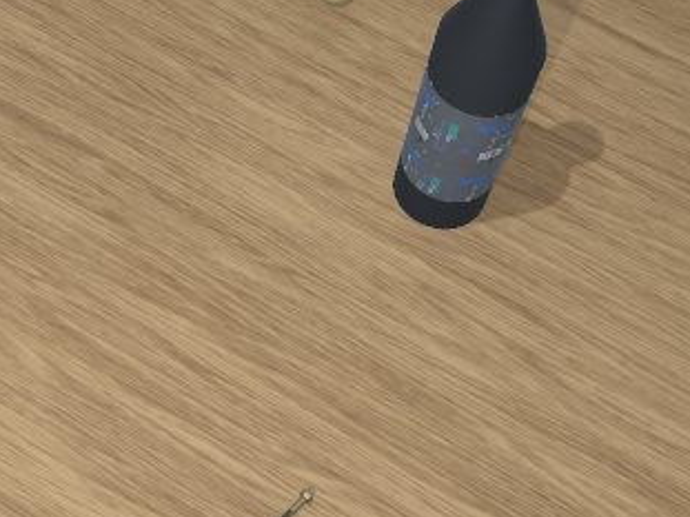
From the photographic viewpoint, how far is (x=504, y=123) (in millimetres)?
887

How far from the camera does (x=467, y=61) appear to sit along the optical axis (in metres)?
0.839

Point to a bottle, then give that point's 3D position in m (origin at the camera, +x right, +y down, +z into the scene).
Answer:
(478, 80), at (0.088, -0.118, 0.843)

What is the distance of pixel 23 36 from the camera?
3.424 feet

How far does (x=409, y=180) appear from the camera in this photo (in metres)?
0.975

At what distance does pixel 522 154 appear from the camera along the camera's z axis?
1.050 metres

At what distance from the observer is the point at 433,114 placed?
2.941 ft

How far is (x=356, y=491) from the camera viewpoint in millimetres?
888

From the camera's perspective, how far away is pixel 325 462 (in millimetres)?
896
